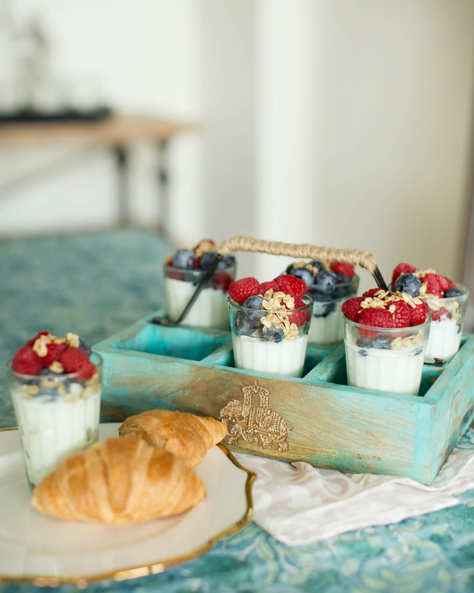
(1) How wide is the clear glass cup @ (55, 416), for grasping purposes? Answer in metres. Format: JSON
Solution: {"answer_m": 0.064}
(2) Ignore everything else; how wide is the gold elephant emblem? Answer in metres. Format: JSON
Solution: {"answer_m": 0.057}
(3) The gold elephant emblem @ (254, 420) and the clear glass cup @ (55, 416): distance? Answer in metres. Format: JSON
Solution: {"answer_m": 0.161}
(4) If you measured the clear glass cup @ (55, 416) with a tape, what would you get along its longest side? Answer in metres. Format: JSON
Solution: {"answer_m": 0.102}
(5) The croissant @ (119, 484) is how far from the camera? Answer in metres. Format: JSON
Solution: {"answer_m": 0.589}
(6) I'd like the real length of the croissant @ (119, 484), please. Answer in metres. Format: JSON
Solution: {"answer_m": 0.108}
